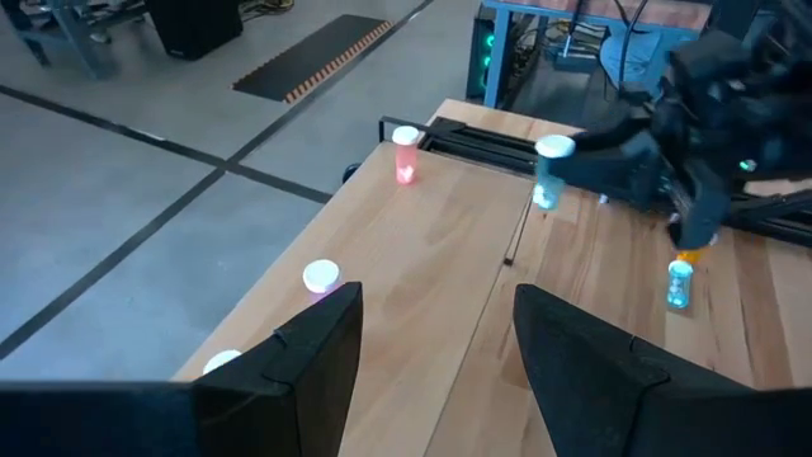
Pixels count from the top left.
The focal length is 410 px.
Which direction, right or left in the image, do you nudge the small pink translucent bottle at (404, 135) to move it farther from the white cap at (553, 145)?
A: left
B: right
A

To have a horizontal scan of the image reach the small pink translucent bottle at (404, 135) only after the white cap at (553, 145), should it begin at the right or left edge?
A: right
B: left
A

